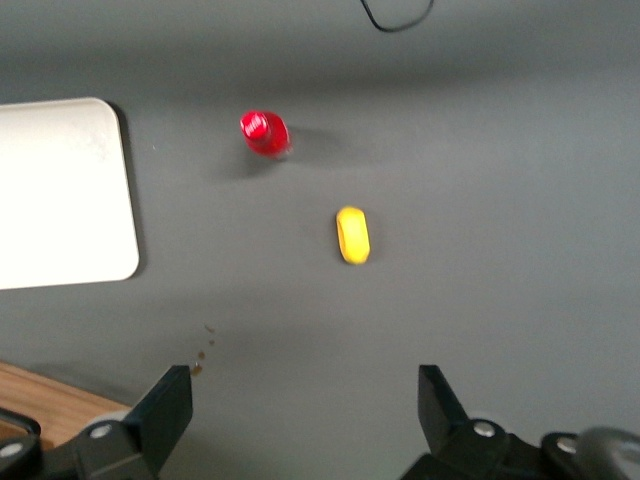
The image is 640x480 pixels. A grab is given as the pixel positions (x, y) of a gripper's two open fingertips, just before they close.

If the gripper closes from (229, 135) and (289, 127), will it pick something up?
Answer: Yes

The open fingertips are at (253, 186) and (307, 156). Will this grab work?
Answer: No

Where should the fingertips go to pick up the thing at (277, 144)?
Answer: [[260, 158], [261, 104]]

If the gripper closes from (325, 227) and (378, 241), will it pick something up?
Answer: Yes

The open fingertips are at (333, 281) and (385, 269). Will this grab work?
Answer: No

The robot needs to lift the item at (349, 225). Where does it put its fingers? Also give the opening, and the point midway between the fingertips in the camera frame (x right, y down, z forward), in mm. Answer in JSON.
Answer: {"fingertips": [[332, 237], [372, 231]], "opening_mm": 61, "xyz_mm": [41, -9, 569]}

